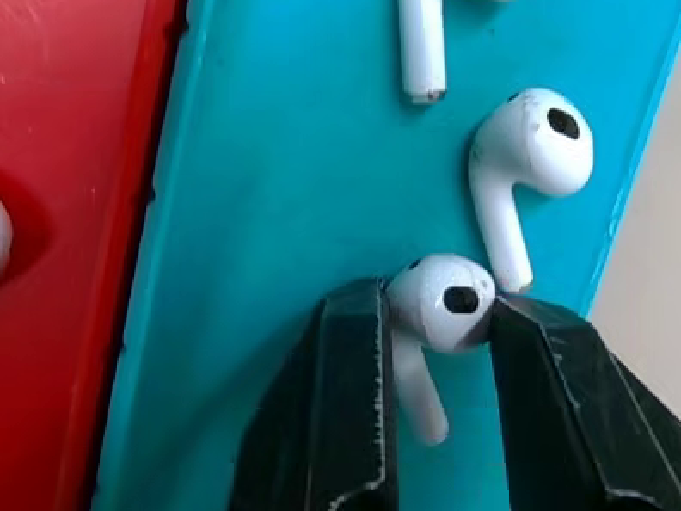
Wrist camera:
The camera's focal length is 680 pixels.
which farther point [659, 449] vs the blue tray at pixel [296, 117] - The blue tray at pixel [296, 117].
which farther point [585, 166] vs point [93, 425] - Point [585, 166].
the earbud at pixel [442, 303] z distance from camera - 9 centimeters.
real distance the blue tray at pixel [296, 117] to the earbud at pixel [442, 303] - 3 centimeters.
